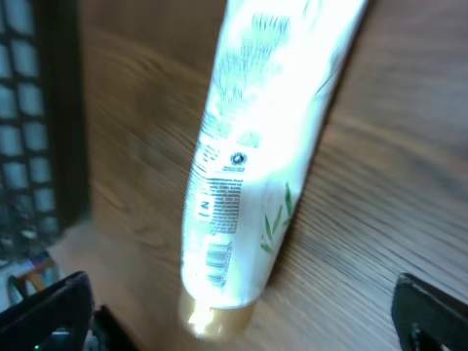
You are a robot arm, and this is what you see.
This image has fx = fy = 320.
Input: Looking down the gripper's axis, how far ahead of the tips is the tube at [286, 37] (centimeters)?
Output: Close to 7 centimeters.
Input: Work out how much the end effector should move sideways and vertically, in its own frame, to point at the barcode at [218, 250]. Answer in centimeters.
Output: Go 1 centimeter to the left and 3 centimeters down.
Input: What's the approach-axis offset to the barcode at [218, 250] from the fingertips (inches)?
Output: Something like 2 inches.
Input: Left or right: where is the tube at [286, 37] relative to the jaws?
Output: From what I can see, right.
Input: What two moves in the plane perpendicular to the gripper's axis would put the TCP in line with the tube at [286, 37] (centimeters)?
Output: To center the tube at [286, 37] on the tool axis, the gripper moves 2 centimeters right and 7 centimeters up.
